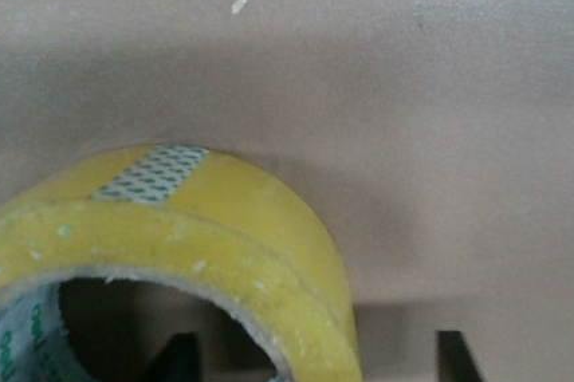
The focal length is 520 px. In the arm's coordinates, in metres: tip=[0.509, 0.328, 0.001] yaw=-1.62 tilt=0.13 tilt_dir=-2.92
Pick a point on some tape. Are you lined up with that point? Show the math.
Tape: pixel (185, 219)
Going straight down, the gripper lands at: (317, 350)
Offset right in the picture ≈ -0.024 m
Offset up in the picture ≈ 0.061 m
Picture right, in the arm's axes = (cos(yaw), sin(yaw)) = (cos(-1.62), sin(-1.62)) = (-0.049, -0.999)
Picture up, in the arm's axes = (-sin(yaw), cos(yaw)) = (0.999, -0.049)
Move = offset right × picture right + offset up × picture up = -0.024 × (-0.049, -0.999) + 0.061 × (0.999, -0.049) = (0.062, 0.021) m
Target = tip + move = (0.509, 0.328) + (0.062, 0.021) = (0.571, 0.349) m
Length of the move = √(0.062² + 0.021²) = 0.065 m
Lined up (within 0.02 m)? 0.065 ≥ 0.02, so no
